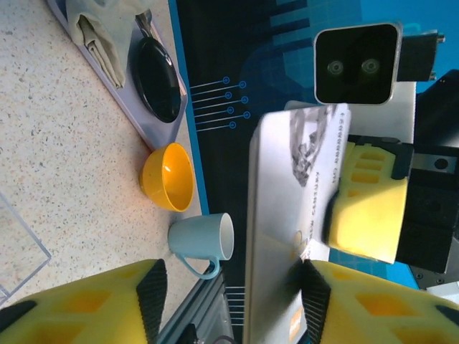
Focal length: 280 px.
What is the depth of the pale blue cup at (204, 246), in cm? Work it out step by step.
Real size ≈ 11.2 cm
Opposite edges: (171, 250), (233, 244)
Size in the image = √((233 - 171)² + (250 - 244)²) = 62 px
Depth = focal length × real size / size in the image = 280 × 11.2 / 62 = 50.6 cm
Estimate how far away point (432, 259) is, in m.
0.146
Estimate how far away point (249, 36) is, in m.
0.665
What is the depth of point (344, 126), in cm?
9.4
